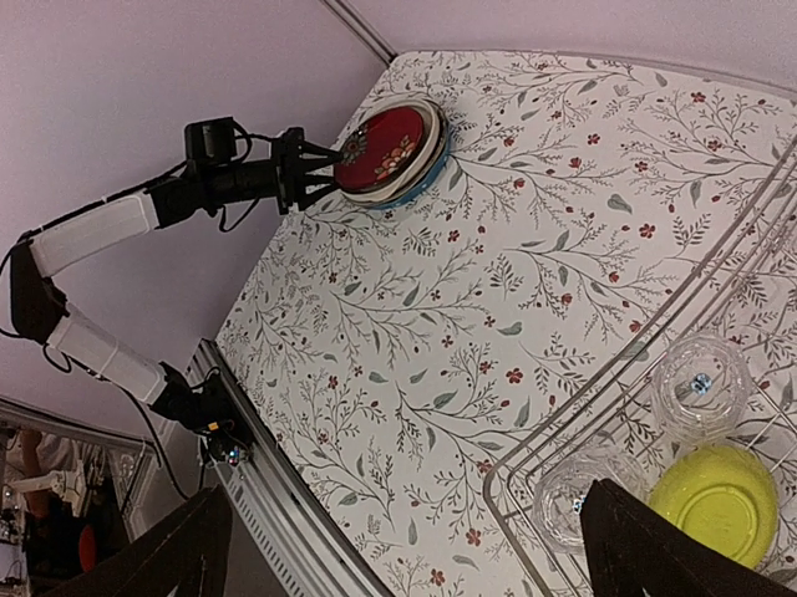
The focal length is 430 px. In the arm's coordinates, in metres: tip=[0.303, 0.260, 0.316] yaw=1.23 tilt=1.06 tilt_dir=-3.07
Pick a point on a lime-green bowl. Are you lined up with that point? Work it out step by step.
Lime-green bowl: pixel (717, 494)
Where the gripper would land, going straight down: (611, 484)
Gap right in the picture ≈ 0.087 m
Gap up in the picture ≈ -0.022 m
Picture right, in the arm's axes = (cos(yaw), sin(yaw)) = (cos(1.23), sin(1.23)) = (0.334, 0.942)
Picture up, in the arm's axes = (-sin(yaw), cos(yaw)) = (-0.942, 0.334)
Move = gap right × picture right + gap up × picture up = 0.087 × (0.334, 0.942) + (-0.022) × (-0.942, 0.334) = (0.050, 0.075) m
Target = tip + move = (0.303, 0.260) + (0.050, 0.075) = (0.353, 0.335) m
Distance to move = √(0.050² + 0.075²) = 0.090 m
Lined up (within 0.02 m)? 0.090 ≥ 0.02, so no
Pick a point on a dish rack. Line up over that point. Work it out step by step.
Dish rack: pixel (737, 292)
Where the gripper would land, going straight down: (611, 484)
Gap right in the picture ≈ 0.153 m
Gap up in the picture ≈ 0.138 m
Picture right, in the arm's axes = (cos(yaw), sin(yaw)) = (cos(1.23), sin(1.23)) = (0.334, 0.942)
Picture up, in the arm's axes = (-sin(yaw), cos(yaw)) = (-0.942, 0.334)
Move = gap right × picture right + gap up × picture up = 0.153 × (0.334, 0.942) + 0.138 × (-0.942, 0.334) = (-0.079, 0.190) m
Target = tip + move = (0.303, 0.260) + (-0.079, 0.190) = (0.224, 0.450) m
Distance to move = √((-0.079)² + 0.190²) = 0.206 m
Lined up before the move (within 0.02 m)? 0.206 ≥ 0.02, so no
